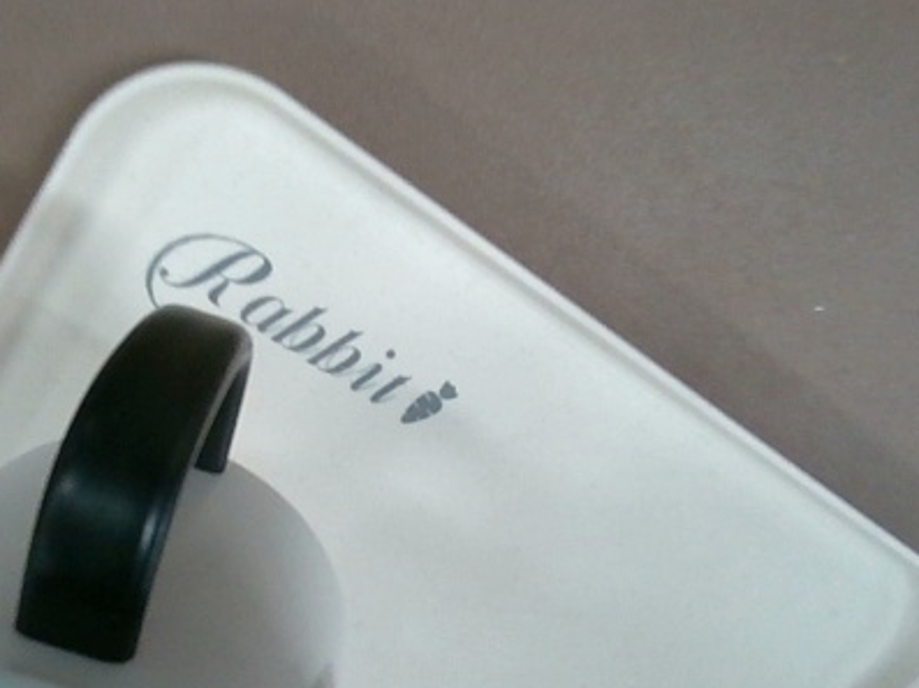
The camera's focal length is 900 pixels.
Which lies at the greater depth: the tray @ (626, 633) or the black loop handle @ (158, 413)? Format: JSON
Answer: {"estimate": "tray"}
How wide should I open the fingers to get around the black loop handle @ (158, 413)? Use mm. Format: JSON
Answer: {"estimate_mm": 16}
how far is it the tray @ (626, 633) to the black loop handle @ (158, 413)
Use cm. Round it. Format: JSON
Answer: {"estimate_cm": 21}
